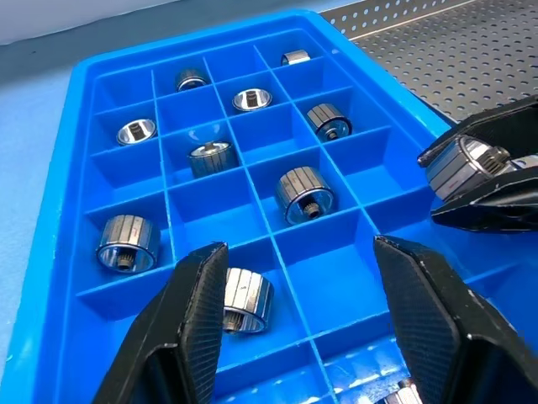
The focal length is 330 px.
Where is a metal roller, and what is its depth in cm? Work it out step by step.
Pixel: (249, 294)
Edges: (246, 332), (251, 271)
Size in the image = √((251 − 246)² + (332 − 271)²) = 61 px
Real size ≈ 3.0 cm
Distance from the camera = focal length × real size ÷ size in the image = 330 × 3.0 ÷ 61 = 16.2 cm
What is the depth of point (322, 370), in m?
0.128
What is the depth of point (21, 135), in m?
0.324
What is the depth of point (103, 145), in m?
0.240
